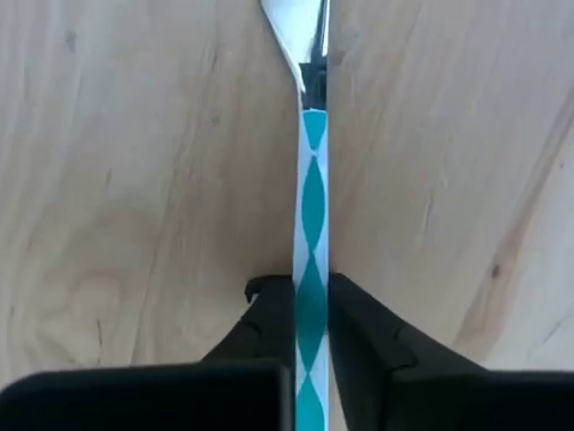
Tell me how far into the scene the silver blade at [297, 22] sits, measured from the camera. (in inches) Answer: Approximately 3.4 inches.
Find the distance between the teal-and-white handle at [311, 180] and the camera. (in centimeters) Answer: Approximately 9.5 centimeters.
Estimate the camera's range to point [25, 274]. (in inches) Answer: Approximately 3.7 inches.
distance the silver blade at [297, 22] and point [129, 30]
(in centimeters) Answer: Approximately 3.7 centimeters.
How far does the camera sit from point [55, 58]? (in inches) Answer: Approximately 3.3 inches.
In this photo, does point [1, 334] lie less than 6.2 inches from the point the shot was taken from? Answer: Yep.
